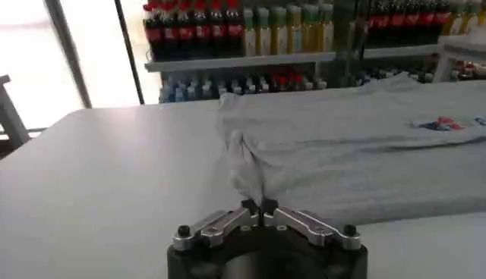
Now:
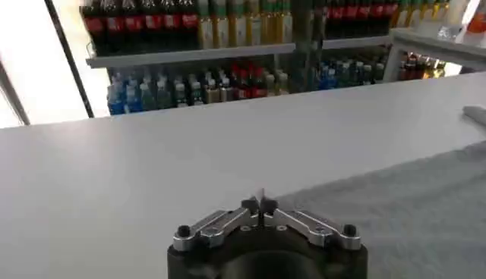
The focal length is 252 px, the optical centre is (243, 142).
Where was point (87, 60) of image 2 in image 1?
[145, 64]
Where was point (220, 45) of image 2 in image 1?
[262, 53]
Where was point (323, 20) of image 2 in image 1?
[365, 29]
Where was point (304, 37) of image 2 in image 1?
[345, 46]
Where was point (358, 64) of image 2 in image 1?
[403, 73]
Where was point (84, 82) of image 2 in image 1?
[141, 83]
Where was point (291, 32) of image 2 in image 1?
[331, 41]
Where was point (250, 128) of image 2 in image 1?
[274, 117]
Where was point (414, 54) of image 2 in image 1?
[472, 64]
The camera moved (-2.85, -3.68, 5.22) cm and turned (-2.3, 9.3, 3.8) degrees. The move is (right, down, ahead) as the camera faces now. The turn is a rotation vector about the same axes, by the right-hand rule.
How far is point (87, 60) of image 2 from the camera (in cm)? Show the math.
In image 1: (145, 64)
Lens distortion: small
Corrected for the turn = (145, 64) rotated by (2.3, -9.3, -3.8) degrees = (86, 54)
Shift in y = 54 - 60 = -6 px, too small to triangulate
Depth by eye: about 98.4 cm
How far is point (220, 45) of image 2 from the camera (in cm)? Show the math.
In image 1: (262, 53)
Lens distortion: small
Corrected for the turn = (262, 53) rotated by (2.3, -9.3, -3.8) degrees = (215, 41)
Shift in x = 215 - 220 = -5 px, too small to triangulate
Depth by eye: about 109.1 cm
